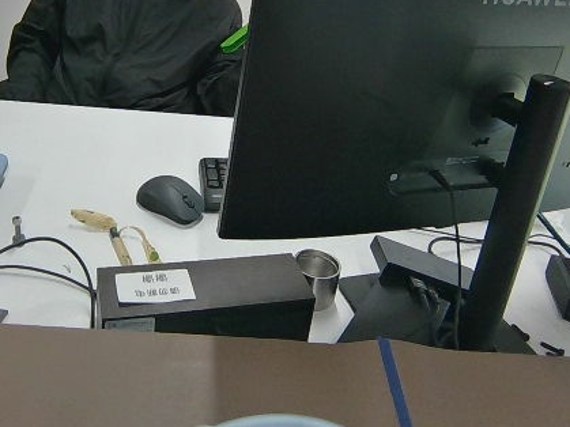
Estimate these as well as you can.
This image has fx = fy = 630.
How long is the mouse at column 168, row 196, measured along its longest visible side?
[A] 2 cm
[B] 5 cm
[C] 1 cm
[D] 9 cm
=> D
will need to grip the mouse at column 168, row 196, how wide is it
[A] 6 cm
[B] 3 cm
[C] 2 cm
=> A
If I'm looking through this camera, how far away is the monitor at column 397, row 50?
[A] 28 cm
[B] 57 cm
=> B
